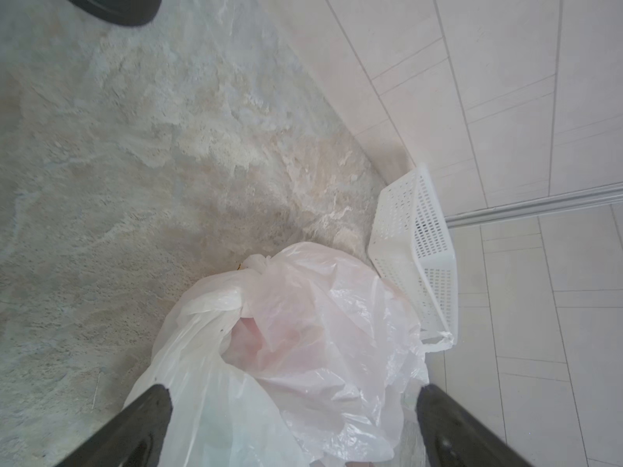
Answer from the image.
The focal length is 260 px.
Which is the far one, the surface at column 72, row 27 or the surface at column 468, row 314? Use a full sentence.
Given the surface at column 72, row 27 and the surface at column 468, row 314, the farther one from the lens is the surface at column 468, row 314.
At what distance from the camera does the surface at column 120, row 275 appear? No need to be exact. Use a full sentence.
The surface at column 120, row 275 is at a depth of 188 mm.
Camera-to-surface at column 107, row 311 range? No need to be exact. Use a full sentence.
The z-distance from the camera to the surface at column 107, row 311 is 178 mm.
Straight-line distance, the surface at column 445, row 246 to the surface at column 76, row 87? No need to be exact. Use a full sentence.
From the surface at column 445, row 246 to the surface at column 76, row 87 it is 793 mm.
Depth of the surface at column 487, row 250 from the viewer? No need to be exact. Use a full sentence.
The surface at column 487, row 250 appears at a camera distance of 803 mm.
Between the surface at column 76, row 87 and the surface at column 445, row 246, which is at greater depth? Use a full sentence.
As for the surface at column 76, row 87 and the surface at column 445, row 246, the farther away is the surface at column 445, row 246.
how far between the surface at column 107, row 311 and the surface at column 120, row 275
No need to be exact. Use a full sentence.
The distance of the surface at column 107, row 311 from the surface at column 120, row 275 is about 25 mm.
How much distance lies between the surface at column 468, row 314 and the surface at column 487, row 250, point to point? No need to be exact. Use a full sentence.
The vector from the surface at column 468, row 314 to the surface at column 487, row 250 has a length of 185 mm.
